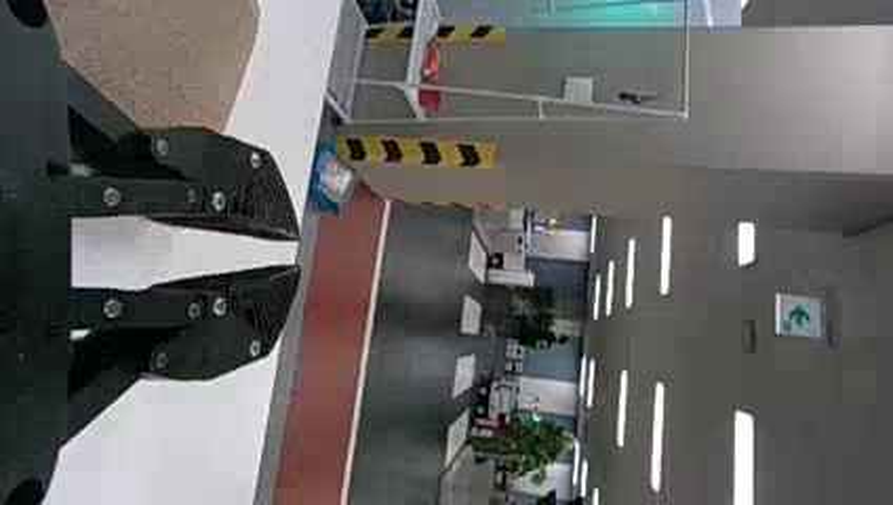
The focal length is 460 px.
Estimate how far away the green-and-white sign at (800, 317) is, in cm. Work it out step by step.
True size ~ 21.3 cm
Edges: (800, 297), (800, 335)
Apparent size = 335 - 297 = 38 px
Depth = focal length * true size / apparent size = 460 * 21.3 / 38 = 257.8 cm
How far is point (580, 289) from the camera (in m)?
13.263
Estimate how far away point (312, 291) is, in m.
2.389
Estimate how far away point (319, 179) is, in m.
1.996
